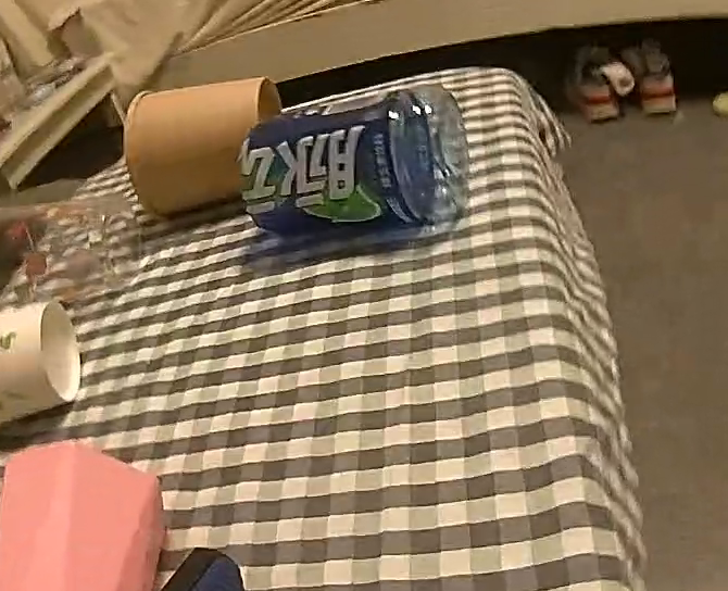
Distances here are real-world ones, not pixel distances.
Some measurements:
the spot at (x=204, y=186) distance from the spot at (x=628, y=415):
64 centimetres.
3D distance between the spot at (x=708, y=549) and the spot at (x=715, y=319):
38 centimetres.
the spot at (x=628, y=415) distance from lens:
81 centimetres.
